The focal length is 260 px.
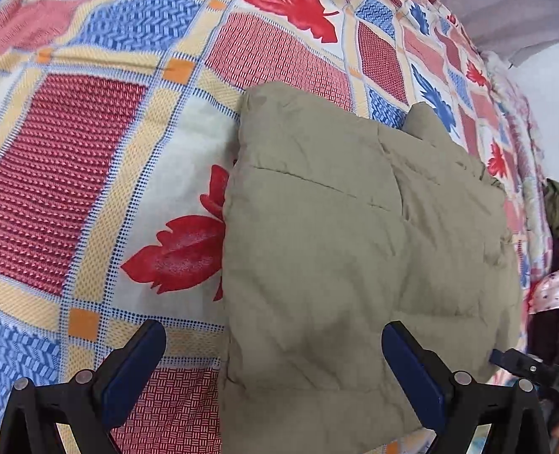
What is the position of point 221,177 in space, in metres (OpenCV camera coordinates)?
(-0.039, -0.034, 0.173)

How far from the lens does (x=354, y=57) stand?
28.4 centimetres

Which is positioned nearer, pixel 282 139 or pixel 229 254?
pixel 229 254

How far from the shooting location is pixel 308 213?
0.137 m

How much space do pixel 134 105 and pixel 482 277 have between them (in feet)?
1.018

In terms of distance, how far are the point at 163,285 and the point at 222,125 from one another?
0.116 metres

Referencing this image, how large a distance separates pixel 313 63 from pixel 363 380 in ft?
0.927

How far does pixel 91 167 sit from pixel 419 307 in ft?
0.777

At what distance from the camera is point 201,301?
0.500 feet

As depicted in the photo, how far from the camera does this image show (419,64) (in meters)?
0.381

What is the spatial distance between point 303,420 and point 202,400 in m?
0.070

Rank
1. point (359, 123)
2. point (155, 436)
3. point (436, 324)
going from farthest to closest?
point (359, 123), point (436, 324), point (155, 436)

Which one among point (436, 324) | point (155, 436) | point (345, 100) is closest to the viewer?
point (155, 436)

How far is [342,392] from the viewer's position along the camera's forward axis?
0.133 meters

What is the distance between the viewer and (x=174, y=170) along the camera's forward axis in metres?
0.156

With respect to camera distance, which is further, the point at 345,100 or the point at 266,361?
the point at 345,100

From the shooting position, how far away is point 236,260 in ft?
0.405

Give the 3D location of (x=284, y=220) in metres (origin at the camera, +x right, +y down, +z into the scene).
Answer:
(0.003, -0.003, 0.132)

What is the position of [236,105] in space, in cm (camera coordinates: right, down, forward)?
(-3.2, -9.4, 18.1)

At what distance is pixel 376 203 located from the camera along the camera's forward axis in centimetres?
15.5

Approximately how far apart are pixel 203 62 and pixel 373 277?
0.622ft

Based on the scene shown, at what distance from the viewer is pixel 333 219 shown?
5.59 inches

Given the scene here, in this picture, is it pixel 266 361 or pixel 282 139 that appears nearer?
pixel 266 361
